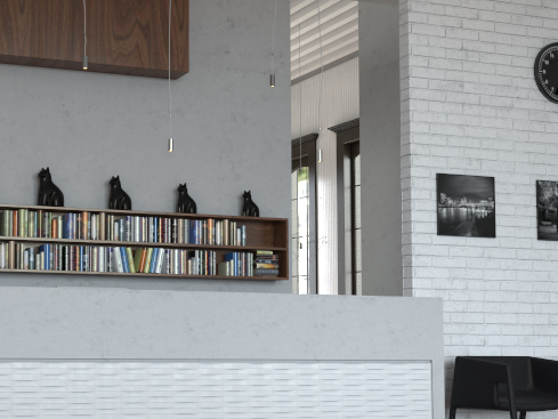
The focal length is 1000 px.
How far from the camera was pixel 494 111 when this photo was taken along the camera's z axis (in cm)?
837

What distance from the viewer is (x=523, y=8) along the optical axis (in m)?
8.61

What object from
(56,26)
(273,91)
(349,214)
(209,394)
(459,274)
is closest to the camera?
(209,394)

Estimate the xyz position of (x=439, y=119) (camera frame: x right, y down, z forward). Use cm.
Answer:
(121, -69, 812)

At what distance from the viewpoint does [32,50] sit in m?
7.43

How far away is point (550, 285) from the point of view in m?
8.46

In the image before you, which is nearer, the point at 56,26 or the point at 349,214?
the point at 56,26

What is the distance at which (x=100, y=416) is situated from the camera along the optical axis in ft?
19.2

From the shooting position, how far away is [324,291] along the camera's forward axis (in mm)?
14418

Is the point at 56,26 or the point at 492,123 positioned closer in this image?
the point at 56,26

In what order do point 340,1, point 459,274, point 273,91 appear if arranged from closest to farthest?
1. point 459,274
2. point 273,91
3. point 340,1

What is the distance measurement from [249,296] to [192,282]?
1.79 m

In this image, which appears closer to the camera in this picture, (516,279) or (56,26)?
(56,26)

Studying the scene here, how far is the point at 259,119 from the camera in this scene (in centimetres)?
859

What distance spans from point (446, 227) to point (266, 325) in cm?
214

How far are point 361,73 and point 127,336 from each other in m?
5.54

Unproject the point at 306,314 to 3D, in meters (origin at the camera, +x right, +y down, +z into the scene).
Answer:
(0.16, 0.68, 6.62)

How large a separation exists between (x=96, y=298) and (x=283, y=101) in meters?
3.32

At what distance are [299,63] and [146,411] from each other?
9013 millimetres

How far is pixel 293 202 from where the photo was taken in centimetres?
1557

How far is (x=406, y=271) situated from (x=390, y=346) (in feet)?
3.78

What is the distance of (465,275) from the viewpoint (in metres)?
8.08

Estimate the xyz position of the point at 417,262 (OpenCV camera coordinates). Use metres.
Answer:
(1.01, 0.40, 7.89)
